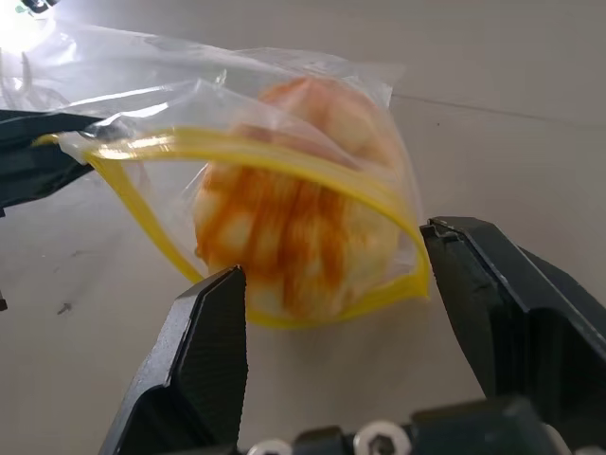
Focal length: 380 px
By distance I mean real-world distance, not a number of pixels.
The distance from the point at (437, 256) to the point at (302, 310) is 4.4 cm.
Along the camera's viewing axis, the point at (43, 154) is 13.4 cm out.
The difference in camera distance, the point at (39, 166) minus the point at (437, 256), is 4.8 cm.
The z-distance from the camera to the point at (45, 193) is 14.3 cm.
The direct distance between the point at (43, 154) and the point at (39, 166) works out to 0.5 cm.
